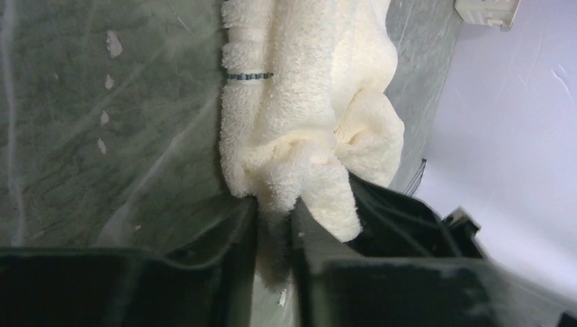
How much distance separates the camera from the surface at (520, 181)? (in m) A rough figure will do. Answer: roughly 0.67 metres
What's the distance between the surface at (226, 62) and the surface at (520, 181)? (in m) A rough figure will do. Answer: roughly 0.80 metres
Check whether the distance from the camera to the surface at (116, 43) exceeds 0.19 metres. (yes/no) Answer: no
